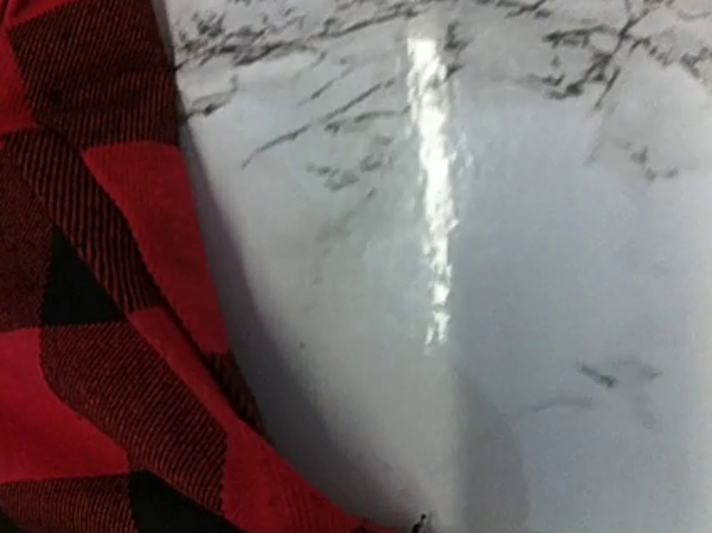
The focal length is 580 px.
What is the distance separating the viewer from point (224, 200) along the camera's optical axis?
0.10 m

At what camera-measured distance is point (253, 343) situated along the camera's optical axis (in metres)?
0.10

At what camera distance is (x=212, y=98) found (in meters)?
0.11

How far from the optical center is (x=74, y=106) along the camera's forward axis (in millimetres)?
105

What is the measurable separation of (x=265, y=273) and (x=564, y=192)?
54 millimetres

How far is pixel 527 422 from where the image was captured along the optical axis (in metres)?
0.09

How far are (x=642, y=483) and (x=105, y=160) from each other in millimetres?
114

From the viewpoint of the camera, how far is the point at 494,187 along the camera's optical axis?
93 millimetres

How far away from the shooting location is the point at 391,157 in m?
0.10

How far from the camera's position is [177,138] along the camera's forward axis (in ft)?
0.35

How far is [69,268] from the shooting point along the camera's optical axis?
0.10m

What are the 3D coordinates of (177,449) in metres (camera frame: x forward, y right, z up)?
(0.096, -0.032, -0.032)

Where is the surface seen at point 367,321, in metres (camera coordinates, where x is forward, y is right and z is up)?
(0.098, 0.002, -0.009)

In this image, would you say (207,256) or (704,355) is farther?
(207,256)

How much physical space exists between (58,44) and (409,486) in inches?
4.37

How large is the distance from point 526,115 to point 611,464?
0.201 ft

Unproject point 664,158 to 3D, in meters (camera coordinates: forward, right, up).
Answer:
(0.086, 0.051, 0.018)

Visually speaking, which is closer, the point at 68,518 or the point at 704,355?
the point at 704,355

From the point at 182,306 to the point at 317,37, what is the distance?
0.178 feet

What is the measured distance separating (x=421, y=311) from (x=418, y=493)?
0.106 ft
